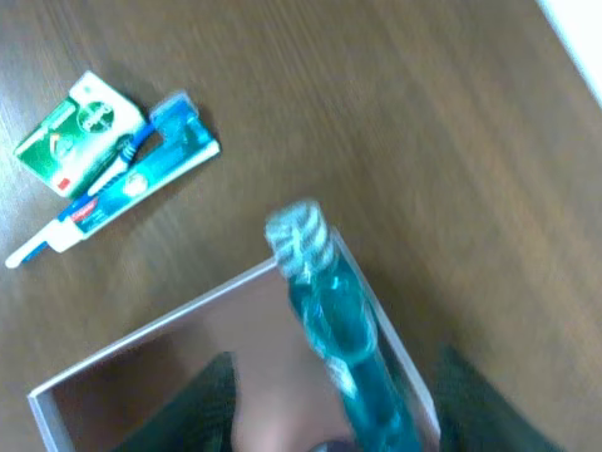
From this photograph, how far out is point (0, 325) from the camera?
1.051ft

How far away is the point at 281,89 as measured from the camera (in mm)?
359

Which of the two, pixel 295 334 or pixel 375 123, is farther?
pixel 375 123

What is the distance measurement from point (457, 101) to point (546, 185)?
0.356 ft

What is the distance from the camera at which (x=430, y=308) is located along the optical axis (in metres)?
0.33

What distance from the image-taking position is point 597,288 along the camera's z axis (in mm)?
330

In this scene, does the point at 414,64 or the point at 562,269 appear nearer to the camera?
the point at 562,269

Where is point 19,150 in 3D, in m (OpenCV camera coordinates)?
(-0.212, -0.057, 0.314)

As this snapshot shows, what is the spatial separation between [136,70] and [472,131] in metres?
0.30

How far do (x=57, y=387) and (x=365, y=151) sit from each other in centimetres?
27.4

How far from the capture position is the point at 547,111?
36.1 cm

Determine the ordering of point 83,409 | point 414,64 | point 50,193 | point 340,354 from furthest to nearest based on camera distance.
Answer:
point 414,64 > point 50,193 > point 83,409 > point 340,354

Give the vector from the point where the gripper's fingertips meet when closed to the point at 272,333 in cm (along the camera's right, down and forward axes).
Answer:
(-2.6, 4.9, 22.6)

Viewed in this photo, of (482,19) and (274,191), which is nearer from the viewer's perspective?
(274,191)

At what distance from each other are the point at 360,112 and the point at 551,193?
7.20 inches

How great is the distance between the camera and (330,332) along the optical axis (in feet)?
0.71

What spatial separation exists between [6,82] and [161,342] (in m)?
0.26

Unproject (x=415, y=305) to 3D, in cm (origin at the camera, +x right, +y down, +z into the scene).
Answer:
(9.3, 6.4, 32.5)

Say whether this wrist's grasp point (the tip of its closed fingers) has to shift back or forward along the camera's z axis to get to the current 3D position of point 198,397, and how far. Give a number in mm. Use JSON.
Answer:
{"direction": "back", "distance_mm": 23}

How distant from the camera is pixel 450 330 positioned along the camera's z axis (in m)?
0.32

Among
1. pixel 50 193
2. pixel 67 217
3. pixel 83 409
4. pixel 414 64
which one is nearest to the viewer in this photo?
pixel 83 409

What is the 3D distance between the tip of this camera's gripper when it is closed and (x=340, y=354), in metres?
0.13

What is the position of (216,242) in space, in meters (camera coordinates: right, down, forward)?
(-0.068, 0.014, 0.333)

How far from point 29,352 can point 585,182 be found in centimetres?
48.1

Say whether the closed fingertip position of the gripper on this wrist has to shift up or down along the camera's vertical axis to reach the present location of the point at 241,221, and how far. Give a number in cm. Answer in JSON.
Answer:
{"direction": "up", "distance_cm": 3.8}

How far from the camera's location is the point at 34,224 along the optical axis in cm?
33.3

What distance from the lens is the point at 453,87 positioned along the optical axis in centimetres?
36.3
